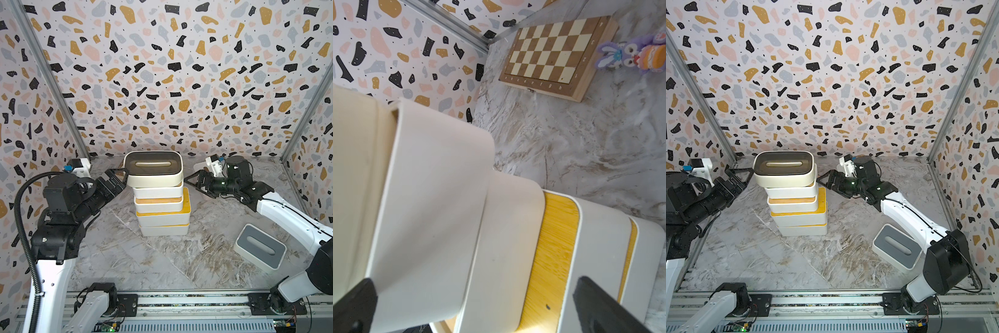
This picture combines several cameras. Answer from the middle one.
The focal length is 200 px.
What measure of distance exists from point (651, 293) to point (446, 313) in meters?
0.262

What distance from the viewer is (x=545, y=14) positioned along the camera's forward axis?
0.500 meters

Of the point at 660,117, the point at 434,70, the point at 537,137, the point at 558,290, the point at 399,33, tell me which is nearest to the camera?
the point at 558,290

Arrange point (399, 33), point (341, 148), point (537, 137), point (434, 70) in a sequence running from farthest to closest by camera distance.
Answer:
point (434, 70), point (399, 33), point (537, 137), point (341, 148)

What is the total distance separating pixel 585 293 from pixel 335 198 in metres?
0.113

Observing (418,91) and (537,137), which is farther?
(418,91)

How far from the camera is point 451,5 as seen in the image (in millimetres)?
587

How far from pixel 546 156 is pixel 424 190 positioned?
343 millimetres

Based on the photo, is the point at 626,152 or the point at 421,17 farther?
the point at 421,17

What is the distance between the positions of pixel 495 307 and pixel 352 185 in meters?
0.121

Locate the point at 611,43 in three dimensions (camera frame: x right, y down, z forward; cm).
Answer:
(16.2, -16.8, 32.8)

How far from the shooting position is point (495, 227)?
5.20 inches

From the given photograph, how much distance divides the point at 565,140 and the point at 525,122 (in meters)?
0.116

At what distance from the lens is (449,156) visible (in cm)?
10.5

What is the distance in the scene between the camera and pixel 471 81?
730 mm

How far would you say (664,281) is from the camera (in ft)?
0.841

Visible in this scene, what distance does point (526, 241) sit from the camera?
0.507 feet

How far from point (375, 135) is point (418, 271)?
6.7cm

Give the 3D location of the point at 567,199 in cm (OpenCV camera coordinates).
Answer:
(4.7, 2.2, 15.3)

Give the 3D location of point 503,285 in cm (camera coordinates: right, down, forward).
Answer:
(0.2, 7.8, 14.4)

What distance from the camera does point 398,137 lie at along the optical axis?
0.294ft

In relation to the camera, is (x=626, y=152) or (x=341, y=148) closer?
(x=341, y=148)

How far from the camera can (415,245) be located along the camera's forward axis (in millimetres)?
97
